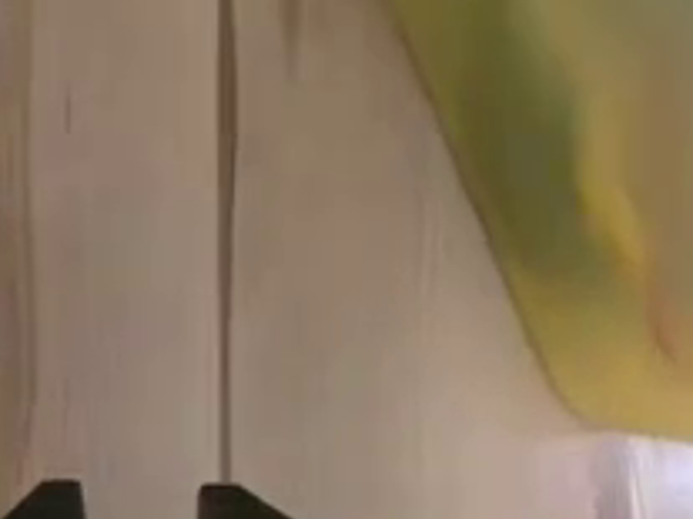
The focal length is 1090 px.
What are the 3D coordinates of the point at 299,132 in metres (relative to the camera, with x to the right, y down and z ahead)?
(-0.009, -0.022, 0.196)

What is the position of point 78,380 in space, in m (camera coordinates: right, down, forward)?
(-0.041, 0.018, 0.165)

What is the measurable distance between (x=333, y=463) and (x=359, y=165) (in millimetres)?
53

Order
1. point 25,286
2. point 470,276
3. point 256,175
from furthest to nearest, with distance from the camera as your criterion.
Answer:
point 470,276 → point 256,175 → point 25,286

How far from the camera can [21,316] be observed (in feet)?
0.53

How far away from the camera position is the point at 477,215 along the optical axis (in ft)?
0.70

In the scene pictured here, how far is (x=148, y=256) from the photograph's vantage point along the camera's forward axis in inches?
6.92

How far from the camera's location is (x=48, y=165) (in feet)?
0.55

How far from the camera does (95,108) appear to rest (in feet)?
0.57

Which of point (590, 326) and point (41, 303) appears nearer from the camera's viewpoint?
point (41, 303)

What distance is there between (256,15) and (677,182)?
0.237 ft

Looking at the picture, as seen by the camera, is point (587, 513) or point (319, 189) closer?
point (319, 189)

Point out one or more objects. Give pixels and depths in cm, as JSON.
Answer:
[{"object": "bin", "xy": [570, 159], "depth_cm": 18.9}]

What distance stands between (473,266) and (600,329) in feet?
0.08

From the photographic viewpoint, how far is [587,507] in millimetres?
217

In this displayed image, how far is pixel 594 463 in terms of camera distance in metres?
0.22

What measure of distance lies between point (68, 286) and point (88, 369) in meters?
0.01

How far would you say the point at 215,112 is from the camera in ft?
0.61
